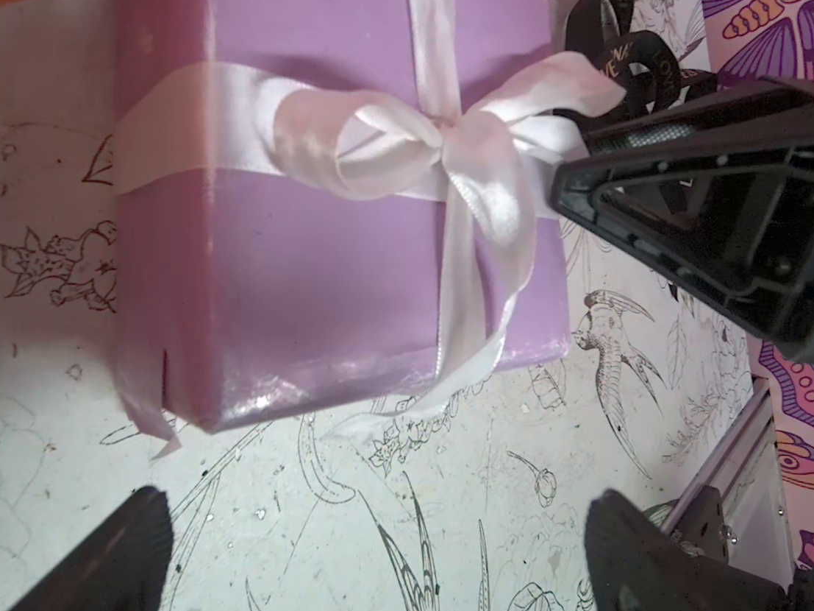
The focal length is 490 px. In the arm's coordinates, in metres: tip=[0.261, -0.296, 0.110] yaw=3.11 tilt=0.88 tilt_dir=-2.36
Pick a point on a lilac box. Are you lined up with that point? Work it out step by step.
Lilac box: at (281, 283)
Where the gripper would land, going straight down: (197, 423)
Error right in the image ≈ -0.011 m (measured in the arm's xy plane; from this camera angle, the point appears right of the landing spot)
Error up in the image ≈ 0.043 m
Image right, in the arm's axes = (cos(yaw), sin(yaw)) = (cos(3.11), sin(3.11)) = (-1.000, 0.032)
Image up, in the arm's axes = (-sin(yaw), cos(yaw)) = (-0.032, -1.000)
Move = error right × image right + error up × image up = -0.011 × (-1.000, 0.032) + 0.043 × (-0.032, -1.000) = (0.010, -0.043) m
Goal = tip + move = (0.261, -0.296) + (0.010, -0.043) = (0.271, -0.339) m
Length of the move = √(0.010² + (-0.043)²) = 0.044 m
Lined up (within 0.02 m)? 0.044 ≥ 0.02, so no
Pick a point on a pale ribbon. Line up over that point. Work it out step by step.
Pale ribbon: at (359, 145)
Where the gripper would land, going straight down: (197, 423)
Error right in the image ≈ 0.003 m
Error up in the image ≈ 0.073 m
Image right, in the arm's axes = (cos(yaw), sin(yaw)) = (cos(3.11), sin(3.11)) = (-1.000, 0.032)
Image up, in the arm's axes = (-sin(yaw), cos(yaw)) = (-0.032, -1.000)
Move = error right × image right + error up × image up = 0.003 × (-1.000, 0.032) + 0.073 × (-0.032, -1.000) = (-0.005, -0.073) m
Goal = tip + move = (0.261, -0.296) + (-0.005, -0.073) = (0.256, -0.369) m
Length of the move = √((-0.005)² + (-0.073)²) = 0.073 m
Lined up before moving (within 0.02 m)? 0.073 ≥ 0.02, so no
